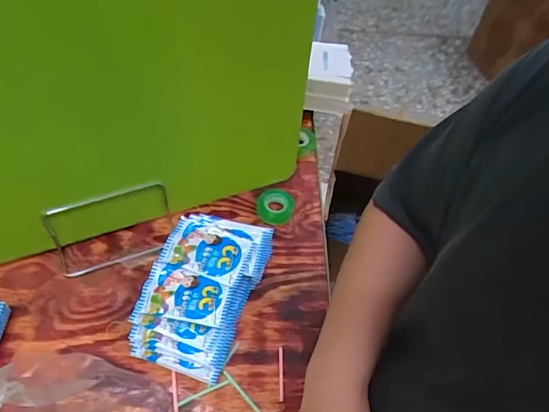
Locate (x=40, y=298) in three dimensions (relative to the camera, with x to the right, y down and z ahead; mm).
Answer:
(-284, 112, 570)

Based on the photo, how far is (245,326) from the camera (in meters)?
0.566

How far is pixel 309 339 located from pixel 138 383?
0.199 m

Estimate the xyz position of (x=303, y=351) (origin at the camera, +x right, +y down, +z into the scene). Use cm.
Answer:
(3.4, 17.1, 55.2)

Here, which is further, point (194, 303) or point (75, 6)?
point (194, 303)

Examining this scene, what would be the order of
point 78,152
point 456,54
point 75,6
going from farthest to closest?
1. point 456,54
2. point 78,152
3. point 75,6

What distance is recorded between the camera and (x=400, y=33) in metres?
2.085

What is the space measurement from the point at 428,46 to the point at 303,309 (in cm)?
180.0

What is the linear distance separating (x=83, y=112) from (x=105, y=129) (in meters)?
0.036

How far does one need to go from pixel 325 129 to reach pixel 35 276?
3.686 ft

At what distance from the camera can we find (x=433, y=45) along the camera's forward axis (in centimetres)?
205.8

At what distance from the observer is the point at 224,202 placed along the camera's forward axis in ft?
2.181

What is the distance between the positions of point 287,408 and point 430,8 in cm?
214.7

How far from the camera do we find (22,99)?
19.79 inches

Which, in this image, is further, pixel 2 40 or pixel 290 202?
pixel 290 202

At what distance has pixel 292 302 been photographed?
1.929 ft

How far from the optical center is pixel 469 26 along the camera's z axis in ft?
6.989

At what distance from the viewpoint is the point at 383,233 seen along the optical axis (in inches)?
18.22

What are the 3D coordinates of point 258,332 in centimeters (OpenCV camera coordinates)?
(-1.9, 15.1, 56.2)

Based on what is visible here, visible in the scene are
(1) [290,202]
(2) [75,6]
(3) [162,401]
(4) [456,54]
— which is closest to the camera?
(2) [75,6]

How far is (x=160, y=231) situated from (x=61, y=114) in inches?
7.76

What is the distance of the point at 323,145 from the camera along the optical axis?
5.131ft

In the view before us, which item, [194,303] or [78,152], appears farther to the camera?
[78,152]
